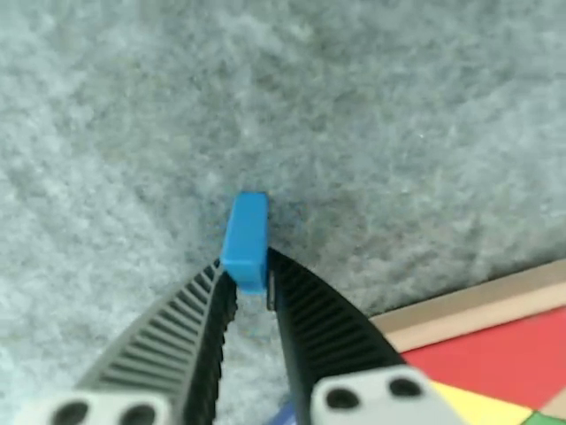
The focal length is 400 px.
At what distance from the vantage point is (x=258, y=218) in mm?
103

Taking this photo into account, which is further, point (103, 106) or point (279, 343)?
point (279, 343)

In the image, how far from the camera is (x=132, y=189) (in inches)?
4.22

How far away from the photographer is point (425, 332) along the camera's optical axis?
0.125 metres

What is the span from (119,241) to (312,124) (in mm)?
64

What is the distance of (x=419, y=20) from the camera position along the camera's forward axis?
0.091m

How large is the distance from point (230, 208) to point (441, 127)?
6.0 cm

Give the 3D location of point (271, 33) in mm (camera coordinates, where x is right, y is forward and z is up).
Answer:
(-2, 91, 41)

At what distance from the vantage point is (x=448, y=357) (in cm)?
13.0

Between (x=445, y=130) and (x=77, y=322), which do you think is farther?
(x=77, y=322)

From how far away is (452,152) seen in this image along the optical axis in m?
0.106

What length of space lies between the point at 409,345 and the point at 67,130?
0.116 m

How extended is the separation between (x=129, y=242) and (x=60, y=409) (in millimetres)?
53

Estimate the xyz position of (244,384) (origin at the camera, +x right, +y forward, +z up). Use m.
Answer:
(-0.013, 0.144, -0.062)

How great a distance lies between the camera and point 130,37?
0.296ft

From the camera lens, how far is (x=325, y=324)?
0.093 m

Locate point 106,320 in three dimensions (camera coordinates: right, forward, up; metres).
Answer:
(-0.056, 0.127, -0.034)

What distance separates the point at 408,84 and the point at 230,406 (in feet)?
0.412

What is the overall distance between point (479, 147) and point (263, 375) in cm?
10.2

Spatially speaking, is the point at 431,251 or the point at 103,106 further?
the point at 431,251

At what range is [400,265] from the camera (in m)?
0.123
